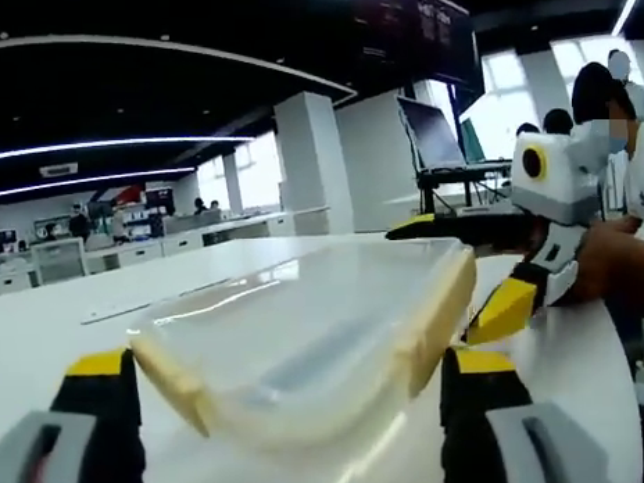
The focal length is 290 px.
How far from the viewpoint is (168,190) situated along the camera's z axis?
4657 millimetres

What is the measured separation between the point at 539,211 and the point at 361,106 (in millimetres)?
5104

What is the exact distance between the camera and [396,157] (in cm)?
454.5

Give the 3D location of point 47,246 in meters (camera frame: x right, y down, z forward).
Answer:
(-1.913, 0.088, 1.390)

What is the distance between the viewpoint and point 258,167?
216.58 inches

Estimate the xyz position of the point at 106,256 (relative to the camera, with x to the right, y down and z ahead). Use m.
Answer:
(-1.828, 0.165, 2.012)

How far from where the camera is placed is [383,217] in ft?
15.875

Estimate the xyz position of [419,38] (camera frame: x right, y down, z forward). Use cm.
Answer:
(33.7, -63.5, 73.6)

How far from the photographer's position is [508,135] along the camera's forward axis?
357.4 cm

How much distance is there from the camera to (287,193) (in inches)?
182.11

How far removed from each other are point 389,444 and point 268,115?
544.6cm

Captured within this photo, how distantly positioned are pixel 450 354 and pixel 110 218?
5.827 metres

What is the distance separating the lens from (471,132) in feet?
4.539

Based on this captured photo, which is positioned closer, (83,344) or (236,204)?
(83,344)

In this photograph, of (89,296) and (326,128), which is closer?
(89,296)

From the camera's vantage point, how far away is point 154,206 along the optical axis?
4.603 metres

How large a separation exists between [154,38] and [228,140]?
11.131 ft

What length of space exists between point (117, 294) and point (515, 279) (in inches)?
24.99

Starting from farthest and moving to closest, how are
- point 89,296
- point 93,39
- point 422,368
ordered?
1. point 93,39
2. point 89,296
3. point 422,368

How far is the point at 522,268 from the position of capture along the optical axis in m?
0.140

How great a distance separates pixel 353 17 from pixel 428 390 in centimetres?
85.2

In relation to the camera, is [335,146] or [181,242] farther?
[335,146]

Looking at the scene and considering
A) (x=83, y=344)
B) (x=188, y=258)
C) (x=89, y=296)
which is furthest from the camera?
(x=188, y=258)
